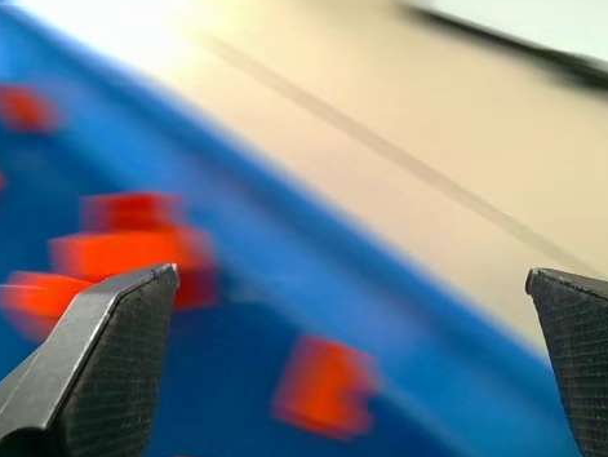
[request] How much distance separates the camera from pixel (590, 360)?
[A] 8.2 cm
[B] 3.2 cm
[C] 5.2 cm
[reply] [A]
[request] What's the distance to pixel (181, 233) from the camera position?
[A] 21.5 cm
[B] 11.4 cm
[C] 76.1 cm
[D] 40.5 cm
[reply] [A]
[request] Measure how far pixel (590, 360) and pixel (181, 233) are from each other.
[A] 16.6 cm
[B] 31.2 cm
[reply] [A]
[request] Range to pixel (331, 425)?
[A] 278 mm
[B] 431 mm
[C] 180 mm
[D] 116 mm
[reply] [C]
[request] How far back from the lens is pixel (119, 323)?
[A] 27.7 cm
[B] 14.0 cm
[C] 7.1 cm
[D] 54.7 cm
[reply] [C]
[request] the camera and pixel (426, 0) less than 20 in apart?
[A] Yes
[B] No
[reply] [A]
